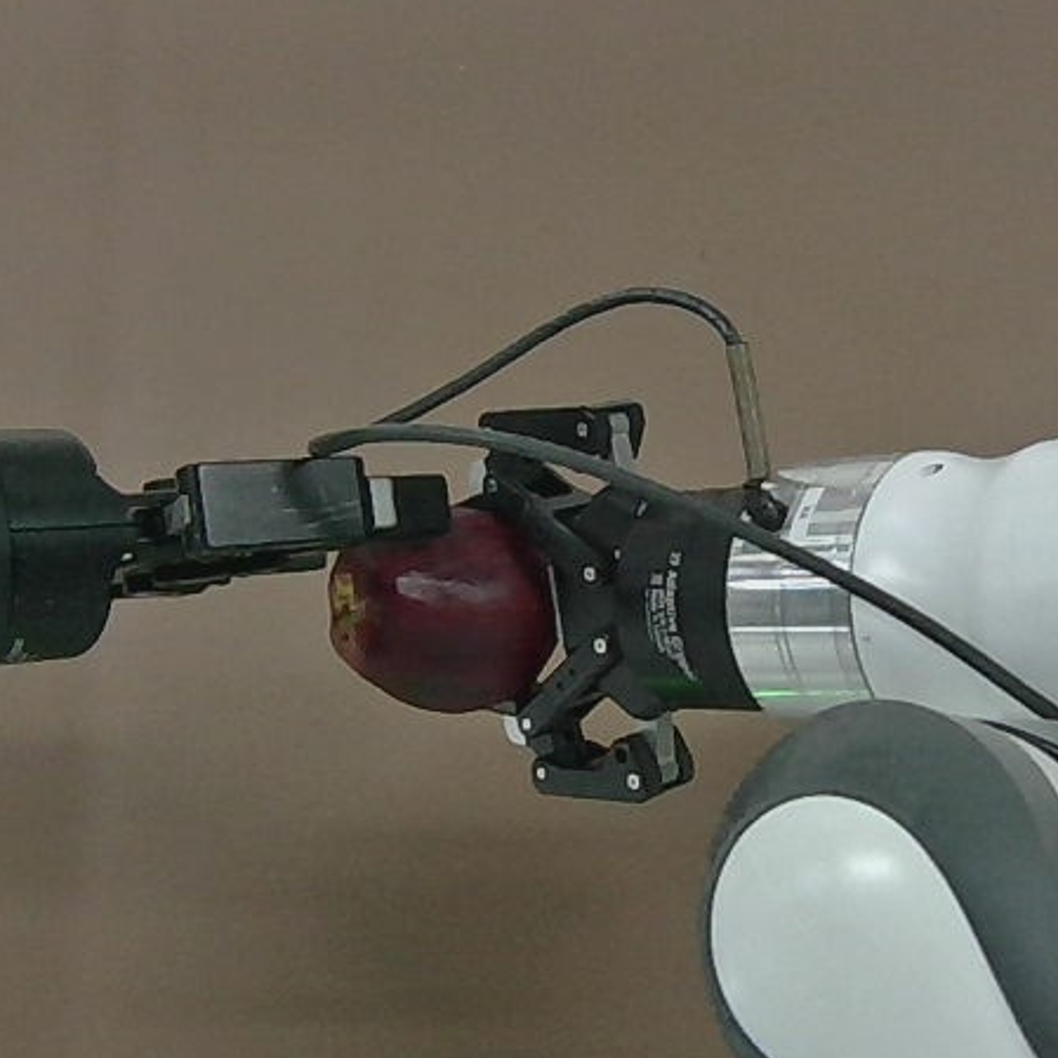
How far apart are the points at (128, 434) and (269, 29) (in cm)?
24.7
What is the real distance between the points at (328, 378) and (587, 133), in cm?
20.3
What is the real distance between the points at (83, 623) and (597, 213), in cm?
46.6
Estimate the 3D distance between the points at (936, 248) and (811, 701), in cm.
47.8
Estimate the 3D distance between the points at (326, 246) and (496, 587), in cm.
39.0
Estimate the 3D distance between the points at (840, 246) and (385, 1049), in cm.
50.0
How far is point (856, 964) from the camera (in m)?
0.349
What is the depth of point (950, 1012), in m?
0.341
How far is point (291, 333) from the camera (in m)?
0.895
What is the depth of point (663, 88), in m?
0.922
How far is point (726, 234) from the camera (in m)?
0.907
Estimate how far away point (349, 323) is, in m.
0.895
